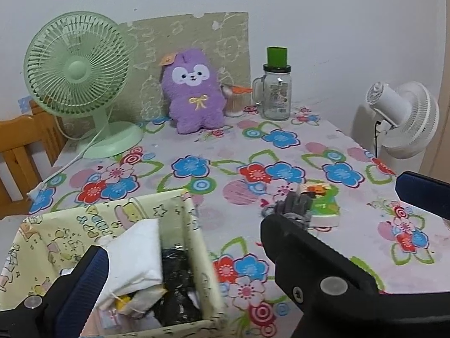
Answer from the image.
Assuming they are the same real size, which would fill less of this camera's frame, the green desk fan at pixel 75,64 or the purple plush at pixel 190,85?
the purple plush
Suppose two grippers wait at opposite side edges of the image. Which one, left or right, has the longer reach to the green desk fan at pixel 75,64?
right
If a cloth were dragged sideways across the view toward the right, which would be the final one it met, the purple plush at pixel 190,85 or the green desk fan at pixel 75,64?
the purple plush
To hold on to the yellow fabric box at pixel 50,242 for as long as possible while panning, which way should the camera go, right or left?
left
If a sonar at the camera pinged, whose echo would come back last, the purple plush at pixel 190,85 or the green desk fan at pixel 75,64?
the purple plush
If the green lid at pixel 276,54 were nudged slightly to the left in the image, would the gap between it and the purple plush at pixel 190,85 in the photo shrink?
yes
